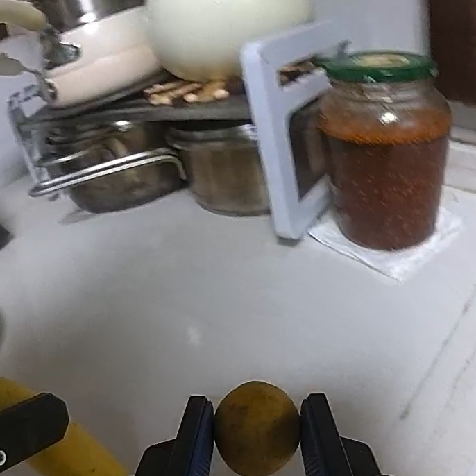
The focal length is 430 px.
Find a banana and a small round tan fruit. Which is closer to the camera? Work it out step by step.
Banana: pixel (77, 464), depth ≈ 14.5 cm
Small round tan fruit: pixel (255, 417), depth ≈ 11.3 cm
Comparison: 11.3 < 14.5
Answer: small round tan fruit
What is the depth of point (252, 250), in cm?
36.9
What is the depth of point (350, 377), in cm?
24.9
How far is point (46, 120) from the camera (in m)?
0.426
